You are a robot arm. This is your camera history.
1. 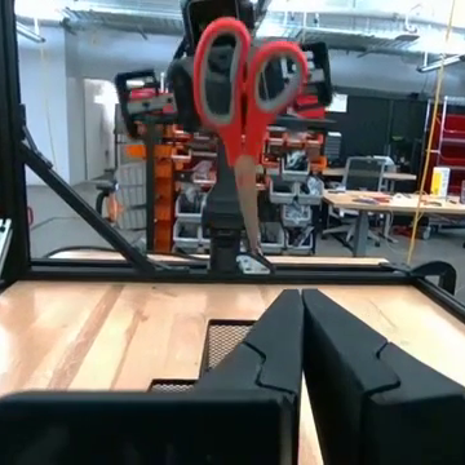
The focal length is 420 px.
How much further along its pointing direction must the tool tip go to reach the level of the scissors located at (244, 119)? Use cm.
20.3 centimeters
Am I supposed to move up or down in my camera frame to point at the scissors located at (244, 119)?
up
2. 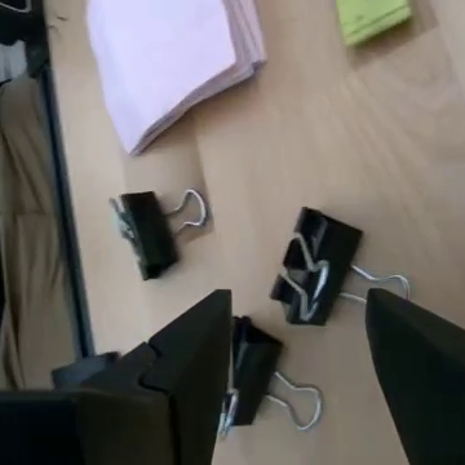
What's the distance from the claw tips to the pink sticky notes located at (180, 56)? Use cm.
10.7 centimeters
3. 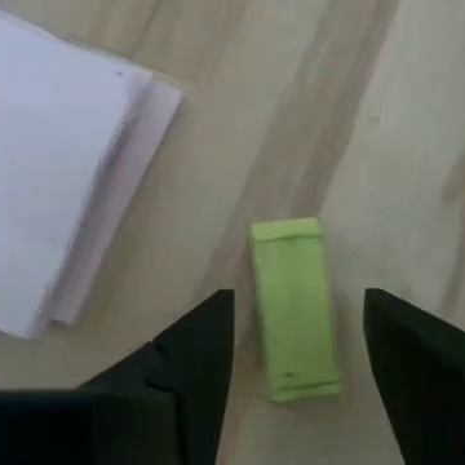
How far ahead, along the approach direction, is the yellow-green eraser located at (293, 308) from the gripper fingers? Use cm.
0.7 centimeters
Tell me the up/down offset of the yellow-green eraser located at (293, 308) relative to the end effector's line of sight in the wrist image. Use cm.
down 0.5 centimeters
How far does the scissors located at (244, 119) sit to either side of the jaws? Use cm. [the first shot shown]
left 2.0 centimeters
